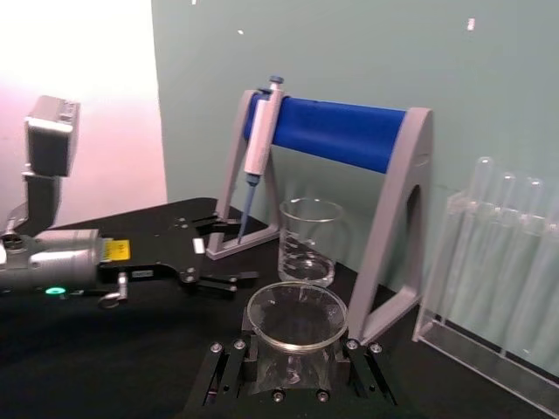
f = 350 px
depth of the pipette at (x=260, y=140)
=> 18.9 inches.
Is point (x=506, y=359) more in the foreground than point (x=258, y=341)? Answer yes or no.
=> No.
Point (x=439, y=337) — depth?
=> 16.5 inches.
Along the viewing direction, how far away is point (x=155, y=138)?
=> 39.8 inches.
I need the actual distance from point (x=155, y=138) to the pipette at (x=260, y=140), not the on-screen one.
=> 25.1 inches.
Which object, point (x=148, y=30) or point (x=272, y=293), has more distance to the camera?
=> Point (x=148, y=30).
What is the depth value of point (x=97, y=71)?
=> 33.8 inches.
